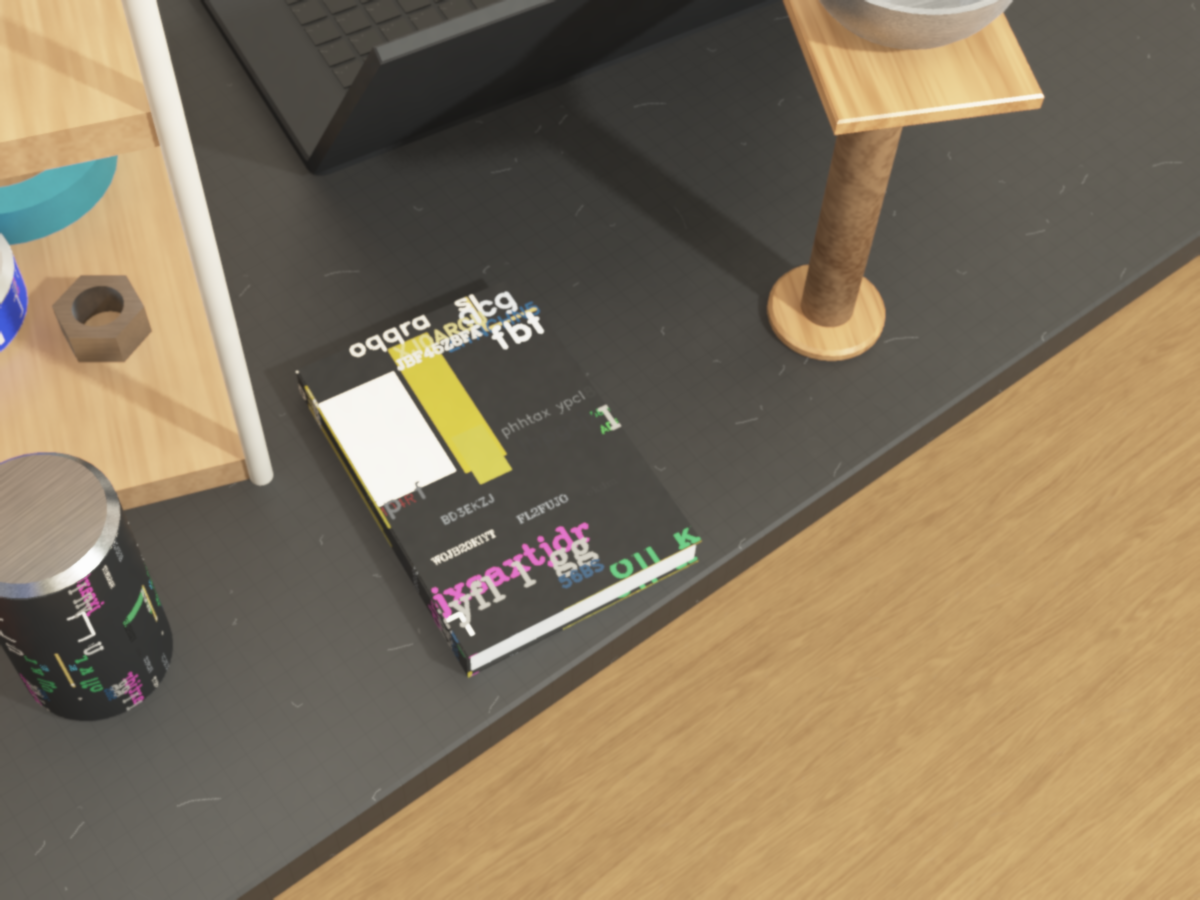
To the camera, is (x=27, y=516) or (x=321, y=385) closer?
(x=27, y=516)

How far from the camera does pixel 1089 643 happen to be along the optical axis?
5.751 ft

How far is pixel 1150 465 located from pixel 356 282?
4.175ft

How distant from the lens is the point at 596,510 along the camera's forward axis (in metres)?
0.767

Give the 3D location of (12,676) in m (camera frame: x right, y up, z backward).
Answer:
(-0.261, -0.101, -0.732)

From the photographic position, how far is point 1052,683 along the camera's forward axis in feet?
5.662

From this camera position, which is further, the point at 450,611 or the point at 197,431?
the point at 197,431

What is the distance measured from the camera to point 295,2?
0.956 meters

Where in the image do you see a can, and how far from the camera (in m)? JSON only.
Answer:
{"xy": [76, 591], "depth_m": 0.631}

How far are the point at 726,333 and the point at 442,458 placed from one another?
6.66 inches

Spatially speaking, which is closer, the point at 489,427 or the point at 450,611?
the point at 450,611

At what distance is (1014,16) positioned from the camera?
98.8 cm

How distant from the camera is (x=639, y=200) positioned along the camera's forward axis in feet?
2.947

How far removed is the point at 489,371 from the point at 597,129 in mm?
192

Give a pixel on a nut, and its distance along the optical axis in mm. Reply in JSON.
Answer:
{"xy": [97, 301], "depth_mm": 815}

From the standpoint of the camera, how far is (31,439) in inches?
30.72

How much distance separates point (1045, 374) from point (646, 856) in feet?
2.498

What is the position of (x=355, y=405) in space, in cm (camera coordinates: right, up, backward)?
(-11.8, 2.1, -79.5)

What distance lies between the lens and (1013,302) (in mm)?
868
